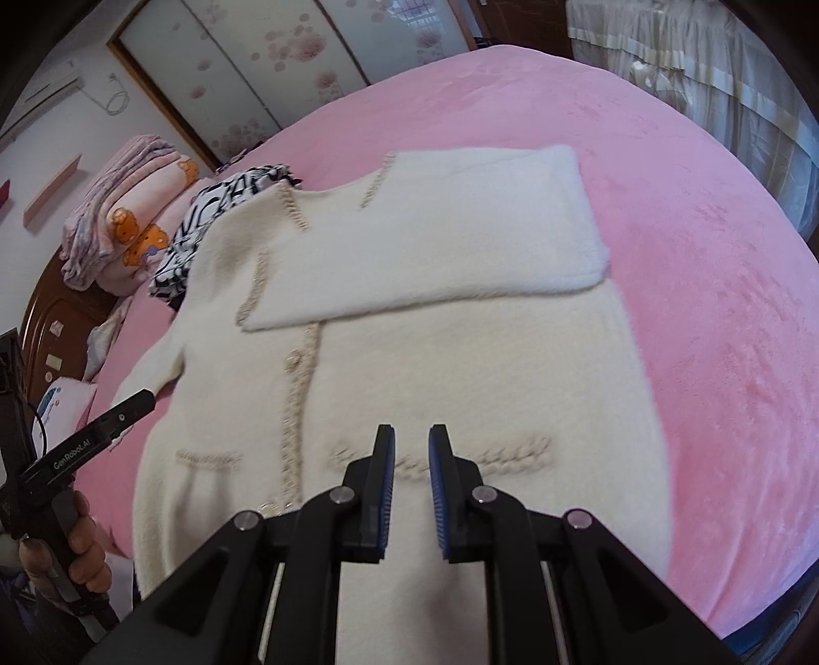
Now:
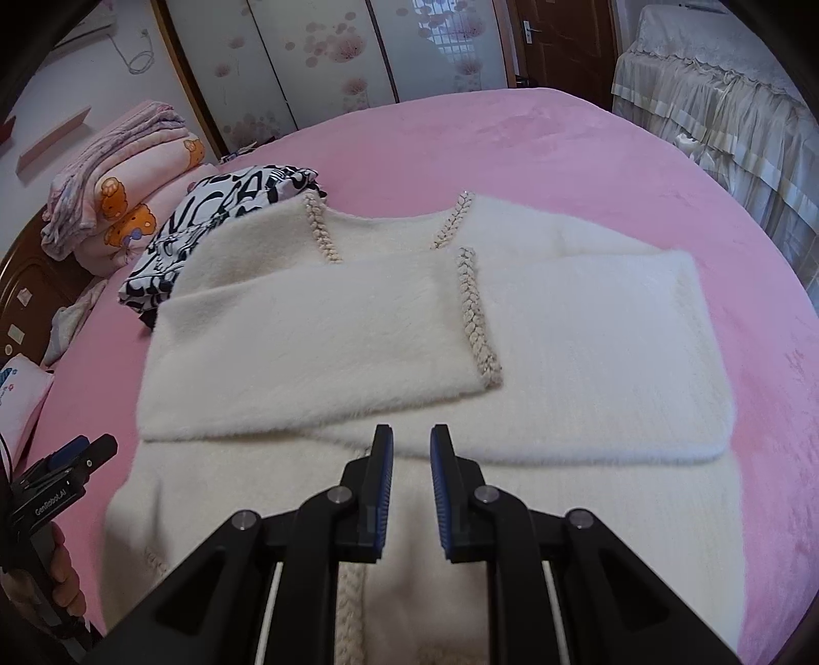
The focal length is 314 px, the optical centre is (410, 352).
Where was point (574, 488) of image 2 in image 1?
[442, 319]
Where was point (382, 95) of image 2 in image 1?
[353, 83]
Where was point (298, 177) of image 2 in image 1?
[273, 172]
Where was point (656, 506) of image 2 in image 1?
[519, 326]
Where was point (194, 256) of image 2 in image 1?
[202, 246]
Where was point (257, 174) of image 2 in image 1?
[242, 177]
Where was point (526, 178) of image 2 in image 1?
[448, 129]
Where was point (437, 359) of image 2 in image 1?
[359, 263]
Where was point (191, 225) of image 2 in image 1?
[198, 226]
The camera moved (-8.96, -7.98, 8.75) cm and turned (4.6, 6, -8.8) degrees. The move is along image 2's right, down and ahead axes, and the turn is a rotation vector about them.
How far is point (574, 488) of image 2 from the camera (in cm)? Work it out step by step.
Match in image 1: (442, 319)
Lens distortion: too large to triangulate
Estimated depth ≈ 14.5 cm
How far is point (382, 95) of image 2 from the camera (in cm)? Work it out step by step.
Match in image 1: (353, 83)
Lens distortion: too large to triangulate
Estimated depth ≈ 143.7 cm
